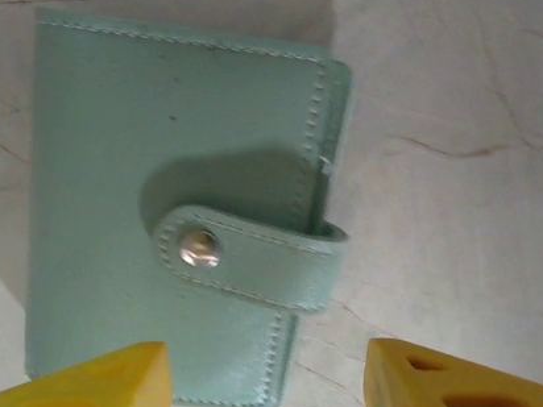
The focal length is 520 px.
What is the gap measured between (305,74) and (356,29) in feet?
0.059

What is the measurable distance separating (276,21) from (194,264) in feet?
0.212

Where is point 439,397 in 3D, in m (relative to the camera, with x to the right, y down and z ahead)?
(0.023, 0.026, 0.072)

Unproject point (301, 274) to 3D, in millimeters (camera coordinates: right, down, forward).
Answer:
(7, 18, 133)

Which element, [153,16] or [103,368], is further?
[153,16]

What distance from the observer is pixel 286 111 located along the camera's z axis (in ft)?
0.411

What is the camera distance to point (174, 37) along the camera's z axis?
0.394 ft

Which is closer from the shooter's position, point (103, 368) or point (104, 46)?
point (103, 368)

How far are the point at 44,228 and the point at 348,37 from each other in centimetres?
9.3

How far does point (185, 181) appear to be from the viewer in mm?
127

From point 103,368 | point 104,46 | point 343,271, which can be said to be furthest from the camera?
point 343,271

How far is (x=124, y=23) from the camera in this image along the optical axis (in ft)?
0.392

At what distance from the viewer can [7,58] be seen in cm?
13.7

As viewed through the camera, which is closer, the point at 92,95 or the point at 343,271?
the point at 92,95

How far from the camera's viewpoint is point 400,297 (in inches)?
5.90

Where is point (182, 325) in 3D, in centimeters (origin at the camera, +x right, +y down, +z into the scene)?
(-2.4, 3.3, 14.1)

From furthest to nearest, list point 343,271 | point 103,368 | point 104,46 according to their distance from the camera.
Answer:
point 343,271 → point 104,46 → point 103,368

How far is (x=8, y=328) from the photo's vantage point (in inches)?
6.49

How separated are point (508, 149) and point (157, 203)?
9.1 centimetres

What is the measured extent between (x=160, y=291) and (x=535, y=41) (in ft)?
0.372

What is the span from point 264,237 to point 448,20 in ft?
0.230

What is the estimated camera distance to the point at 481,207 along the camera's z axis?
0.139 metres

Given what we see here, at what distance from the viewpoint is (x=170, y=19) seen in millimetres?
130
